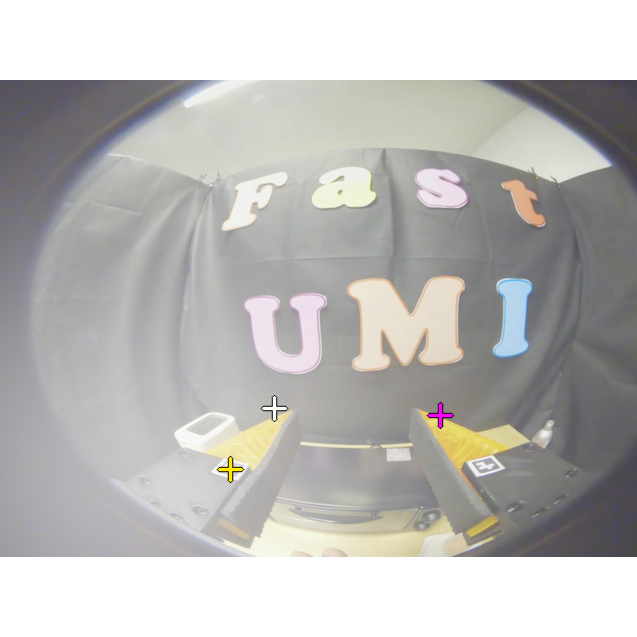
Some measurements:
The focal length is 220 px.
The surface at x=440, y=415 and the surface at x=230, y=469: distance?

Approximately 736 millimetres.

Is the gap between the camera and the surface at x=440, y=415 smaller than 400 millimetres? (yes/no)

no

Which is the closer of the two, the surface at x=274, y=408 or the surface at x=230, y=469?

The surface at x=230, y=469 is nearer.

